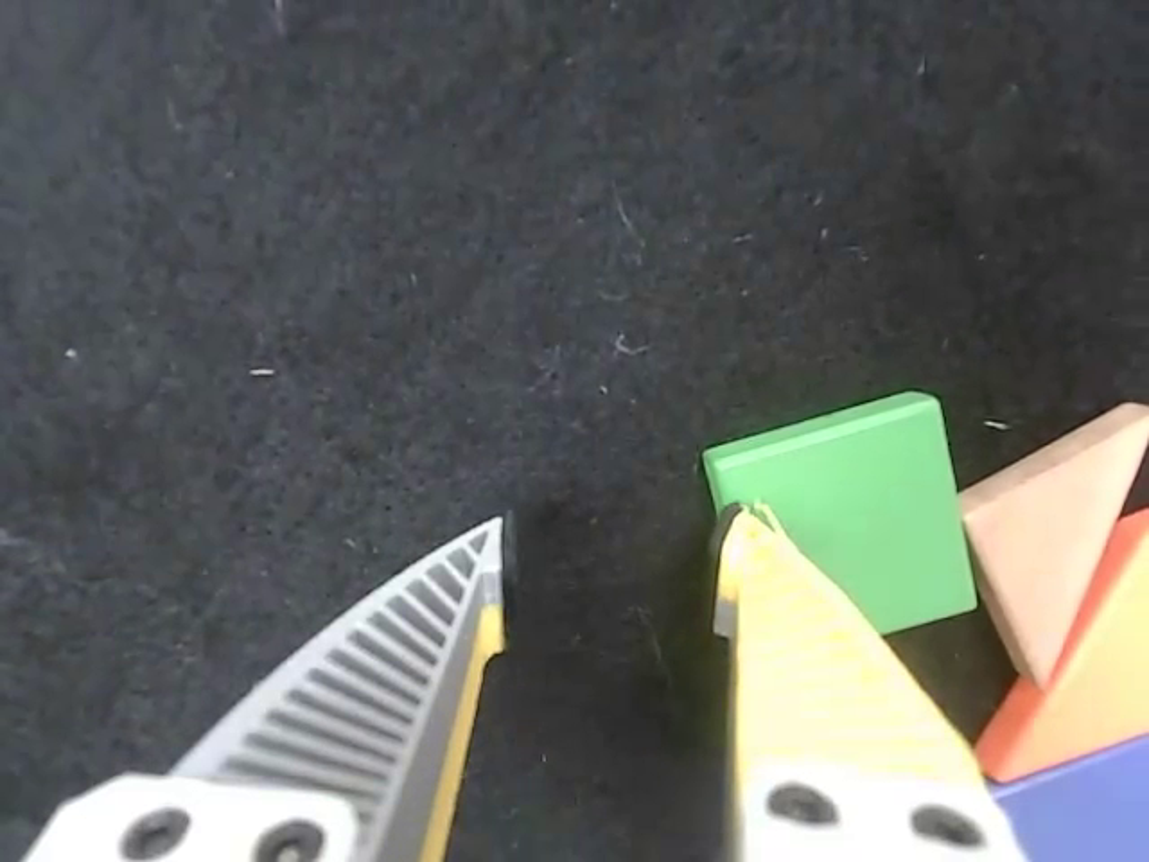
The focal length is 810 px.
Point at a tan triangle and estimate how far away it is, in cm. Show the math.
Position in the image: (1043, 516)
Edge pixels: (967, 492), (1102, 549)
Apparent size = √((1102 - 967)² + (549 - 492)²) = 147 px
Physical size ≈ 2.3 cm
Depth = focal length · physical size / apparent size = 810 · 2.3 / 147 = 12.7 cm
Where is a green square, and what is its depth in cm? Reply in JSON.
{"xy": [859, 485], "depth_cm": 12.0}
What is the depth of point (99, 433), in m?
0.119
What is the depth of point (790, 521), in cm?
12.2
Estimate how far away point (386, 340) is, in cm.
11.9
